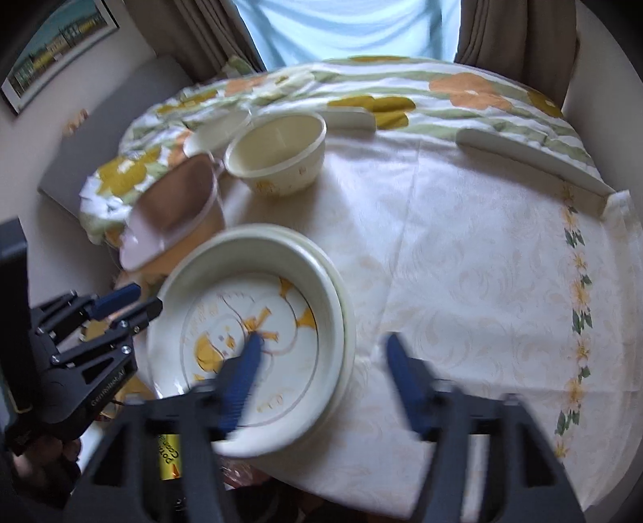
**From the camera's point of view, is the spot at (x=249, y=168) more than 0.1 m away?**
yep

**Give me the direct distance from the spot at (x=159, y=139) to the spot at (x=249, y=168). Tell me briefly.**
My estimate is 0.826 m.

**Give me the direct distance from the spot at (x=362, y=387) to the spot at (x=375, y=332). Tell me briefly.**
About 0.044 m, straight-line.

